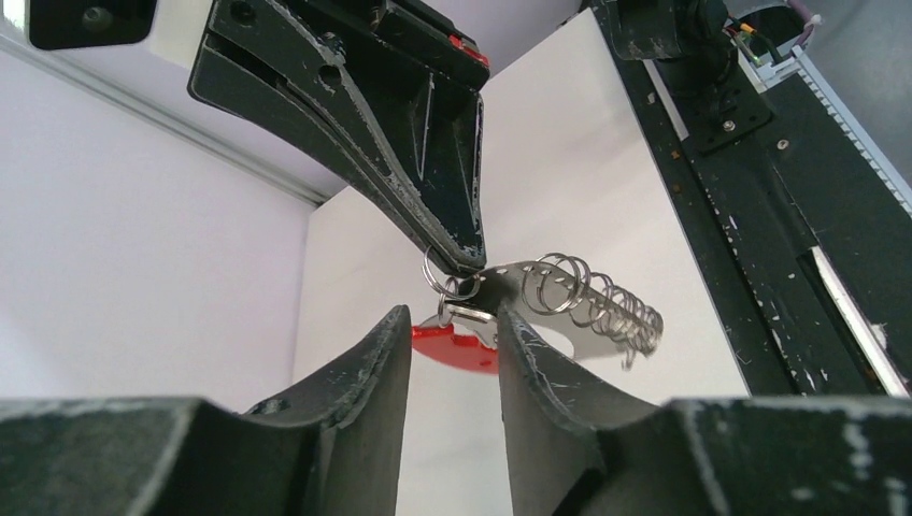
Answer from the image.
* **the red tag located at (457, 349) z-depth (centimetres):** 20
